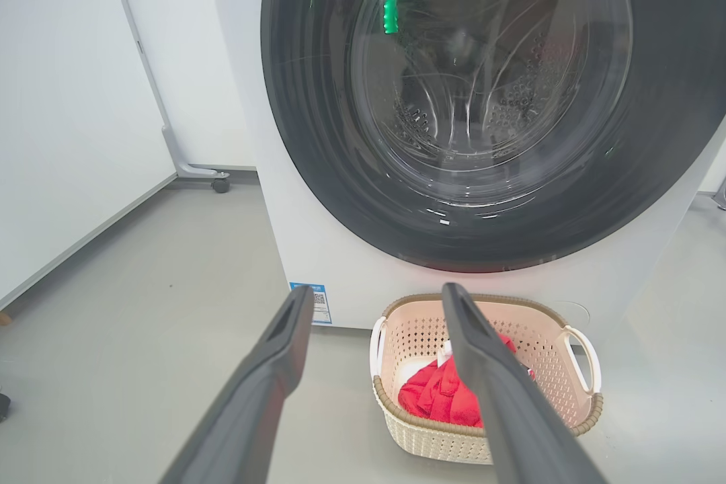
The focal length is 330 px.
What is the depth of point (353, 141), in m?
0.391
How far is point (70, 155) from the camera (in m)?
0.675
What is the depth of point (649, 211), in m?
0.383
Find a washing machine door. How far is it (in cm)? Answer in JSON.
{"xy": [667, 134], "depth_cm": 29.8}
